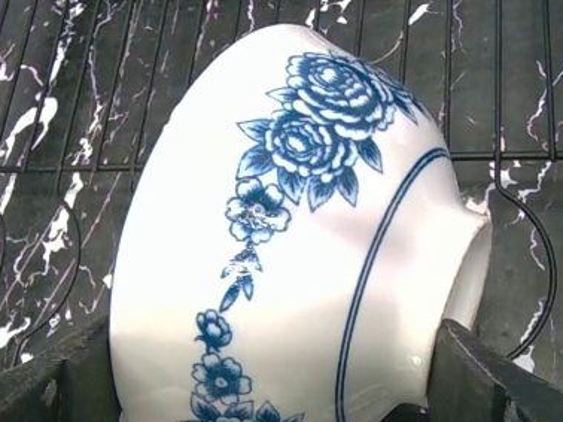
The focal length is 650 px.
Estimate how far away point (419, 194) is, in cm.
13.3
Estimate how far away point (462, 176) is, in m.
0.248
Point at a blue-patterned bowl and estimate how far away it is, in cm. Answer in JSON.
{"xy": [306, 243], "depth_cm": 12.0}
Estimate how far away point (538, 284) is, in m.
0.228
